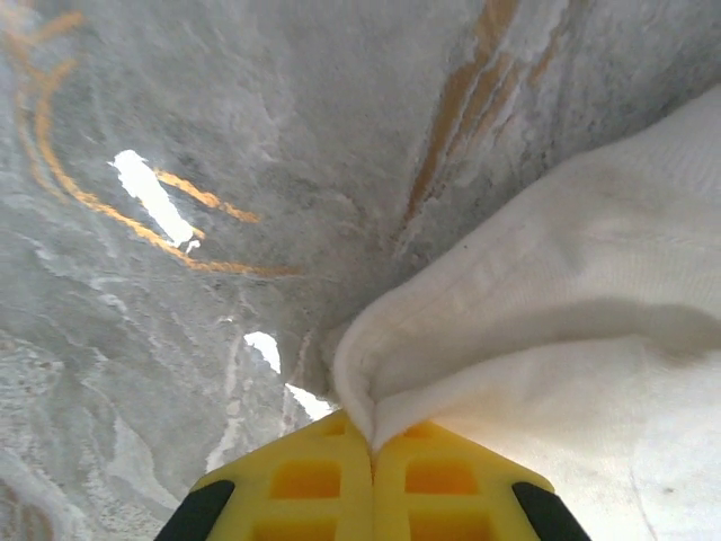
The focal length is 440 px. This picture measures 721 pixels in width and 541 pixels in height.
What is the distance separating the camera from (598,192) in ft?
0.248

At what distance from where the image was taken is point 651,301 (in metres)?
0.085

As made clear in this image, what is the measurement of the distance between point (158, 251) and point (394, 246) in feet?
0.141

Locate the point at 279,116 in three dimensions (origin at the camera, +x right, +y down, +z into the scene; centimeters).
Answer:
(-1.4, -2.5, 7.0)

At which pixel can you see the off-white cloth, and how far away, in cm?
(563,338), 8.9 cm

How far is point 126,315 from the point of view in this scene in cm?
8.6

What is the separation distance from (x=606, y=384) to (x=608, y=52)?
6.4 cm

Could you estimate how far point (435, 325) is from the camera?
0.281 feet

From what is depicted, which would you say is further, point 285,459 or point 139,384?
point 139,384

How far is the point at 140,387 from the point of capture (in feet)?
0.307

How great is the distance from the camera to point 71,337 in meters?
0.087

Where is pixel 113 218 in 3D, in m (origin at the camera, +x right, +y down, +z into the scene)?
(-0.044, -0.009, 0.077)

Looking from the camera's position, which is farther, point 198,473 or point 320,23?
point 198,473

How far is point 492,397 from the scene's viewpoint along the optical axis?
90mm

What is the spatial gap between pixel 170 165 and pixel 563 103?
0.065 metres

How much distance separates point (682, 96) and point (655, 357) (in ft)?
0.166

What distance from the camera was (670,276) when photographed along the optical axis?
3.25 inches
